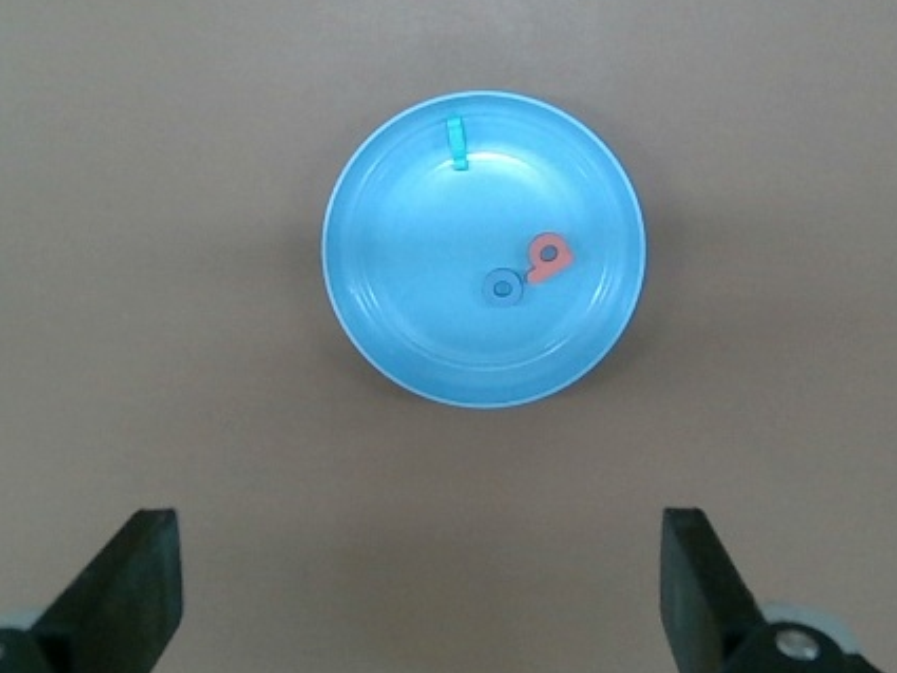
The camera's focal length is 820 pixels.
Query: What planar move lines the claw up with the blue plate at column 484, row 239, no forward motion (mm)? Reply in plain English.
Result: Needs 15 mm to the right and 17 mm up to point at the blue plate at column 484, row 239.
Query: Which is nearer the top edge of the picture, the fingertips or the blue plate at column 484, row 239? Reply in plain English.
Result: The blue plate at column 484, row 239 is nearer the top of the picture than the fingertips.
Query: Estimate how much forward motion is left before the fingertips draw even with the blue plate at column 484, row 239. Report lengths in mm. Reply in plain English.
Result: Close to 358 mm.
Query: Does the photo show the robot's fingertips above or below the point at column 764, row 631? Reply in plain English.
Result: The robot's fingertips appear above the point at column 764, row 631 in the photo.
